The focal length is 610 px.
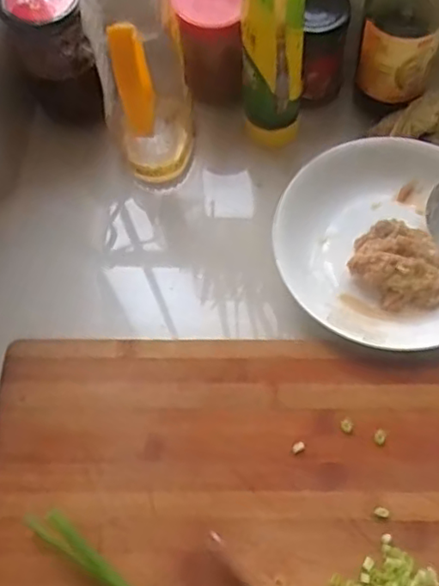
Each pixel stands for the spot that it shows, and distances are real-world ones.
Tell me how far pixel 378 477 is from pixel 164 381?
0.591ft

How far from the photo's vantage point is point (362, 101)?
627 millimetres

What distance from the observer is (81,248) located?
2.407 feet

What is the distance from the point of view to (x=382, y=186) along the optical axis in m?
0.560

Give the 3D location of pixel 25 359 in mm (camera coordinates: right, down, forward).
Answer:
(-151, 53, 491)

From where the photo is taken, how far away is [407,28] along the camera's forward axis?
0.541 m

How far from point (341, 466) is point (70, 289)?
0.427m

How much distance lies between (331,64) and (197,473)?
395 mm

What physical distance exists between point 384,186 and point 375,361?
0.581 ft

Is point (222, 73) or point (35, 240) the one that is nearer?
point (222, 73)

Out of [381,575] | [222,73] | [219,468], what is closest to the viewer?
[381,575]

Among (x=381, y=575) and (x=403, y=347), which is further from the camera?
(x=403, y=347)

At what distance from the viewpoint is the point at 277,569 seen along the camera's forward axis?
409 mm

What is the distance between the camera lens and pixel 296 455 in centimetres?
44.4

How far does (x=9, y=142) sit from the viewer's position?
59.8cm

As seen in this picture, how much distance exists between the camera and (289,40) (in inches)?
19.14

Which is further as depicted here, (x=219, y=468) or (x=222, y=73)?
(x=222, y=73)

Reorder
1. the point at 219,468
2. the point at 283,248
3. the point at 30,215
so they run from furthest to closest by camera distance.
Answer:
the point at 30,215 → the point at 283,248 → the point at 219,468

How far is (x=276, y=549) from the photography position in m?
0.416

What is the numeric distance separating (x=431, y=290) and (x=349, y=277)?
0.239ft

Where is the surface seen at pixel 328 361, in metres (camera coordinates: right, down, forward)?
(0.087, 0.055, 0.472)

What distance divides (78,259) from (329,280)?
1.097 feet

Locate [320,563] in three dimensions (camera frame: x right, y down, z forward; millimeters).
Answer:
(71, 190, 407)
